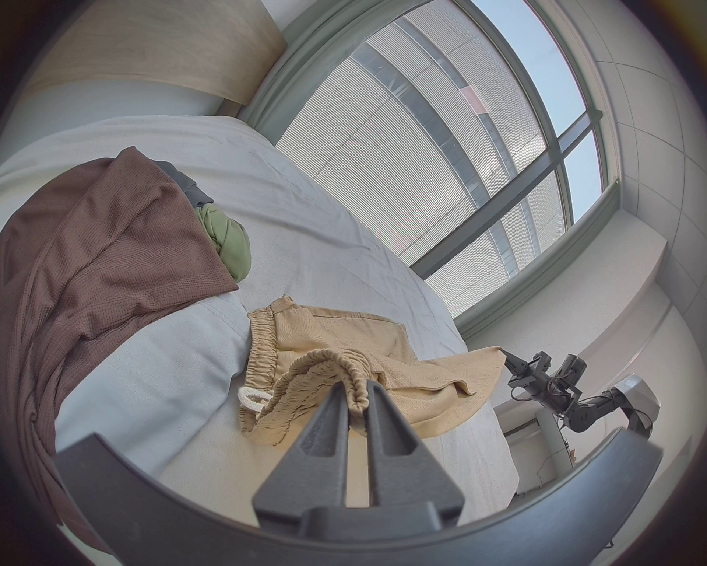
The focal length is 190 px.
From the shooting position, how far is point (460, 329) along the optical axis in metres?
1.74

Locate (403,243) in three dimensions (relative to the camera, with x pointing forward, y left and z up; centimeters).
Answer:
(137.6, -37.4, 30.4)

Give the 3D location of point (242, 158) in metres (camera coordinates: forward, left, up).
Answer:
(0.479, 0.346, 0.391)

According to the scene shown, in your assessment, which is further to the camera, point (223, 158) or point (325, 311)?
point (223, 158)

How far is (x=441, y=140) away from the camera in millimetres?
953

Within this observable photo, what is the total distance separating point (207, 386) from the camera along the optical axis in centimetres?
13.0

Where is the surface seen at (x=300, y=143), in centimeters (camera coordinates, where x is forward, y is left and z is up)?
(90.7, 29.6, 78.7)

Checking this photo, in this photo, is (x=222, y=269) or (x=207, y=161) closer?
(x=222, y=269)

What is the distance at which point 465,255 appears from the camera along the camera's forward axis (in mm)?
1394

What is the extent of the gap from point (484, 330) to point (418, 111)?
6.728ft

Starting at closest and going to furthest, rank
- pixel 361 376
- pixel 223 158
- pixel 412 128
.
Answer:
pixel 361 376 → pixel 223 158 → pixel 412 128

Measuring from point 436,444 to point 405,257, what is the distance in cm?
128.1

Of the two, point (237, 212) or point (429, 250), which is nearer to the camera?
point (237, 212)

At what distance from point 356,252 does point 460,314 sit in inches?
61.57

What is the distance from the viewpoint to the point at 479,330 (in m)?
1.76

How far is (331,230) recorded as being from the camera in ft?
2.09

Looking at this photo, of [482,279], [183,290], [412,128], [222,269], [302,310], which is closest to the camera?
[183,290]

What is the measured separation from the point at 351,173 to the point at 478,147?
2.943ft

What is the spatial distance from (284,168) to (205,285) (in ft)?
2.44

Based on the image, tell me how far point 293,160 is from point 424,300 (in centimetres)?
110.2

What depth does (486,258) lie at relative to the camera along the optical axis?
4.676ft

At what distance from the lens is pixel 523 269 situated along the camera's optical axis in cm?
142.3

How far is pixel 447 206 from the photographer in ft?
4.02
